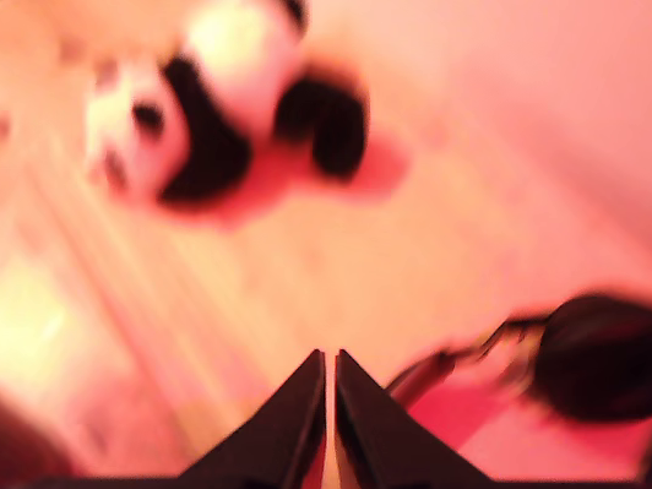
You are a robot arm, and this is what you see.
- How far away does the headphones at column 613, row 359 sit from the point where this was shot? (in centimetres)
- 24.3 cm
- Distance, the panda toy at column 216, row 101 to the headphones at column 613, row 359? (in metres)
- 0.247 m
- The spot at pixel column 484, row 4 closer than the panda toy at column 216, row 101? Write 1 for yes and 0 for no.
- 0
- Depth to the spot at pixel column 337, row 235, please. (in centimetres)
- 34.2 cm
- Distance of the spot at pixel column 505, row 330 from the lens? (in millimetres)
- 305 mm
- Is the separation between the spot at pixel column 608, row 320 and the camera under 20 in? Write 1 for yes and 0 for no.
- 1
